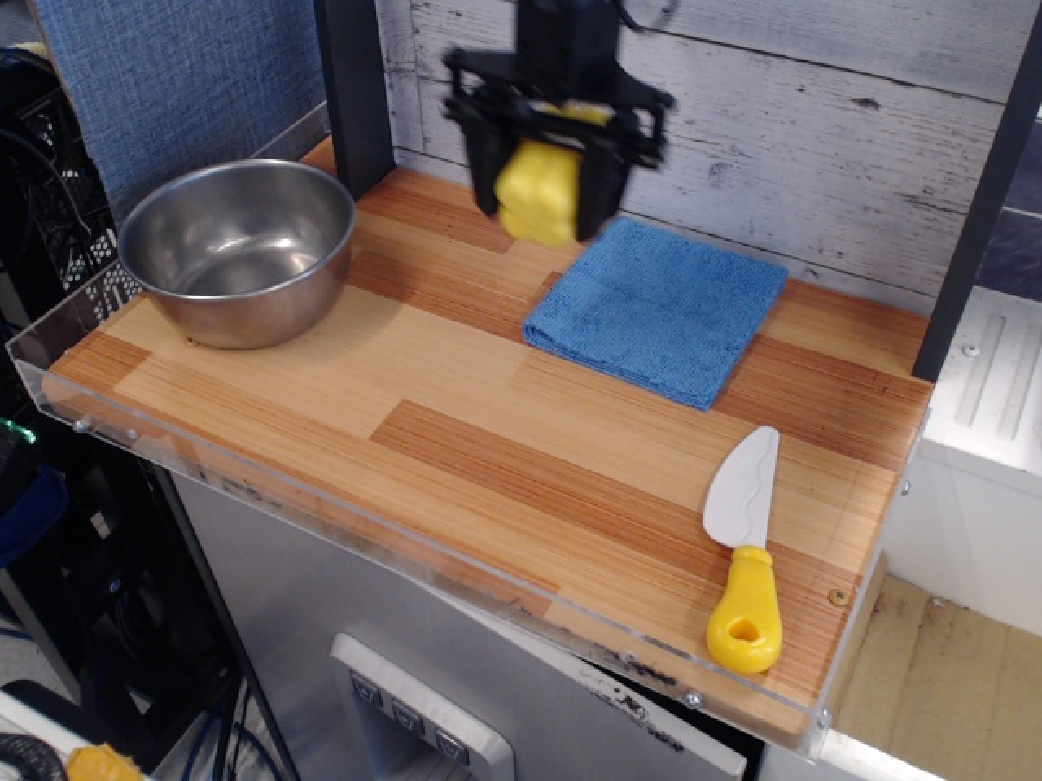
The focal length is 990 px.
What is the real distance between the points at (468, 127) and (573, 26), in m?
0.069
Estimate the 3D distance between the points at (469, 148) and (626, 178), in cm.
6.9
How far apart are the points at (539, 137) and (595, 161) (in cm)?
3.1
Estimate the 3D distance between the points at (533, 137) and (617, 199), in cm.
4.7
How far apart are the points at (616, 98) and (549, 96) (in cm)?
2.7
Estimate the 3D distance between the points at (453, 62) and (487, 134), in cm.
3.3
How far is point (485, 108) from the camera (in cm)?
41.8
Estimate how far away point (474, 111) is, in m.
0.418
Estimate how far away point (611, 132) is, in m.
0.401
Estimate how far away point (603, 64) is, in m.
0.413
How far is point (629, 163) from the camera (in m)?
0.409
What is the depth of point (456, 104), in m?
0.431
